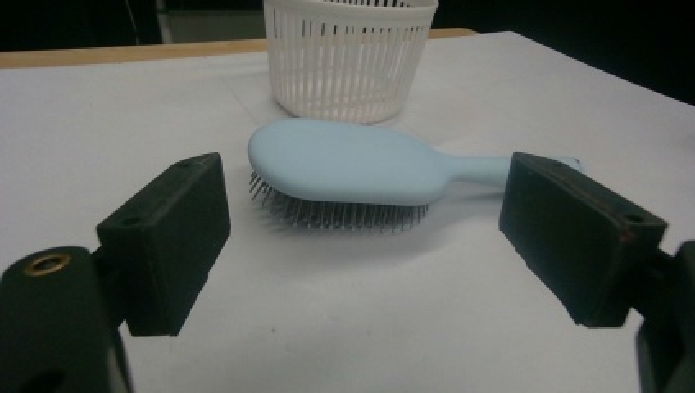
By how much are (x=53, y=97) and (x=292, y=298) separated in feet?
0.854

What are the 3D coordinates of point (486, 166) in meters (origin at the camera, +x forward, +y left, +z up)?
(0.232, -0.090, 0.020)

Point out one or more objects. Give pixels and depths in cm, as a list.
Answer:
- hairbrush (361,167): 19.4 cm
- basket (349,53): 25.7 cm

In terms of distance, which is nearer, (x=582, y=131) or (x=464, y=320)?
(x=464, y=320)

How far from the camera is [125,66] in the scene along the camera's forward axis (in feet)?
1.089

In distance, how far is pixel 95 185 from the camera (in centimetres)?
21.1

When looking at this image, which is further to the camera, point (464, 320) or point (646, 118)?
point (646, 118)

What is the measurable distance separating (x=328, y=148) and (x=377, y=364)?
0.368 feet

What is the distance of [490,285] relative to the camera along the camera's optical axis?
0.195 m

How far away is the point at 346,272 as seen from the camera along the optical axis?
0.619 ft

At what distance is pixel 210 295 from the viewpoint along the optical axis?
6.60 inches

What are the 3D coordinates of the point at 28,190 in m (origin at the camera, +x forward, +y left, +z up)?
(0.200, 0.181, 0.003)

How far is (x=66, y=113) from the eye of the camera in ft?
0.859

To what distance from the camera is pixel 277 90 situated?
0.298 meters

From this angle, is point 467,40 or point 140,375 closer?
point 140,375

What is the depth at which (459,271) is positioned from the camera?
0.655 ft

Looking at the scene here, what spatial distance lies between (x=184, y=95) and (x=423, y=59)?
294mm

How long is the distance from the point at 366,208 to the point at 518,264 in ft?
0.316
